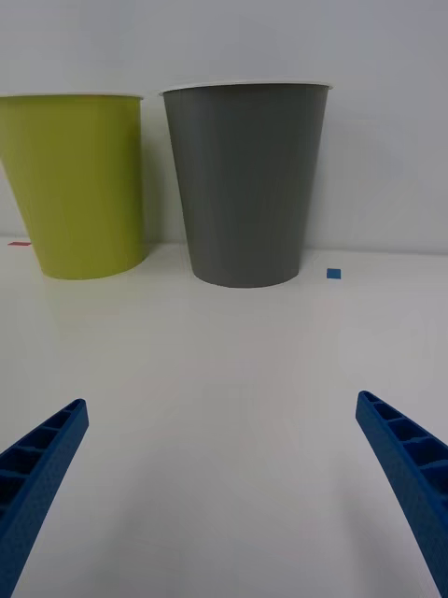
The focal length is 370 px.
[request] is the gray bin seen at (246, 178) left or right of the light green bin seen at (81, 182) in this picture?
[reply] Right
[request] Hey, can you tell me if the gray bin seen at (246, 178) is narrower than 0.3 m? Yes or no?
[reply] Yes
